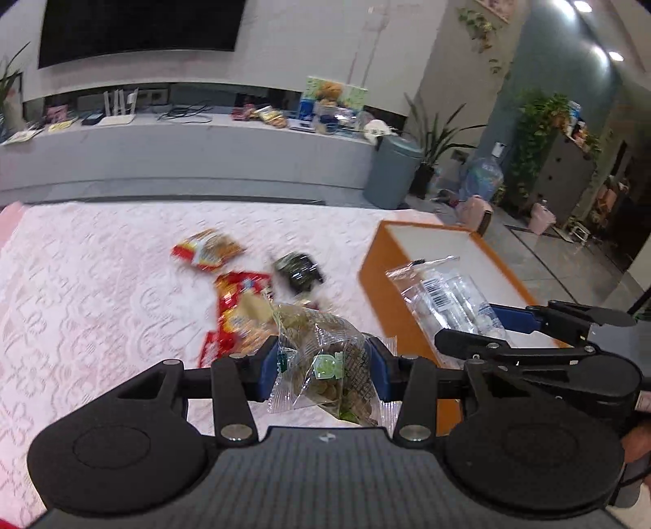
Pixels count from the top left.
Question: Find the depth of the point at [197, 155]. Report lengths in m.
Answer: The point at [197, 155] appears at a camera distance of 1.37 m.

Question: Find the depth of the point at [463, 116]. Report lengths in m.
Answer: The point at [463, 116] appears at a camera distance of 1.87 m.

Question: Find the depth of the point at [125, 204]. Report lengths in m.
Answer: The point at [125, 204] appears at a camera distance of 0.50 m.

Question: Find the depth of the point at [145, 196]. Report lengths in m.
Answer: The point at [145, 196] appears at a camera distance of 1.24 m.

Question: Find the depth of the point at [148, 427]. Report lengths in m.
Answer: The point at [148, 427] appears at a camera distance of 0.05 m.

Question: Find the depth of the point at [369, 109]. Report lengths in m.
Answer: The point at [369, 109] appears at a camera distance of 1.72 m.

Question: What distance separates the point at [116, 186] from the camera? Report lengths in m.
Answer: As far as I can tell, the point at [116, 186] is 1.24 m from the camera.

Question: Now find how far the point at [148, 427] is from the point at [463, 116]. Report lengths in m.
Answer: The Euclidean distance from the point at [463, 116] to the point at [148, 427] measures 2.40 m.

